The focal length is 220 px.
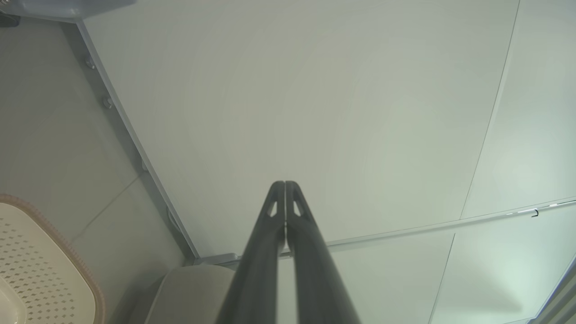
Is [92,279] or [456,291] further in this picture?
[456,291]

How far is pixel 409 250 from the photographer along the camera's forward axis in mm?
1005

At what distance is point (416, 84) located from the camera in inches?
25.58

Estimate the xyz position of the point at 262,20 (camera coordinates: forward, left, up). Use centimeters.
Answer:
(55.3, 6.7, 38.5)

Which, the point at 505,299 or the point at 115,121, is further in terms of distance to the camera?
the point at 505,299

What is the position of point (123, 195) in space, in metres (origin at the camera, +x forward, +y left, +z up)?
(0.684, 0.529, -0.079)

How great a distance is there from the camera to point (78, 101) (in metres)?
0.569

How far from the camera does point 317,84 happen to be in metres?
0.638

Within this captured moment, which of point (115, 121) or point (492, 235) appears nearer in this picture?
point (115, 121)

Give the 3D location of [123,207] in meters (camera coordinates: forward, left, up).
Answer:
(0.677, 0.524, -0.114)

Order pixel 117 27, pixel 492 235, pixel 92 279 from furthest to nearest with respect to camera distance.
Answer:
1. pixel 492 235
2. pixel 117 27
3. pixel 92 279

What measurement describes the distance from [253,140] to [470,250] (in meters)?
1.130

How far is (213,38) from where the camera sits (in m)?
0.565

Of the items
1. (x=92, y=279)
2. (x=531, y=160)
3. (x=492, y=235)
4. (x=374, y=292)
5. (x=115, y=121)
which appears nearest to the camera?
(x=92, y=279)

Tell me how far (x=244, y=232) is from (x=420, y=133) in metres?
0.756

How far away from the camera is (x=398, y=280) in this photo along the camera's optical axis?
3.661 feet

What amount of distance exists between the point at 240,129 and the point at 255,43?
24.6cm

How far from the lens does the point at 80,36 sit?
0.591 metres

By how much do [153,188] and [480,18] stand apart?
3.920 feet

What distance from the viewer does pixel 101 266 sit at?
0.562m

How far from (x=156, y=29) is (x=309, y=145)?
0.529m

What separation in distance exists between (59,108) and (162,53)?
11.32 inches

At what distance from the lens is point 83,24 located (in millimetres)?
526
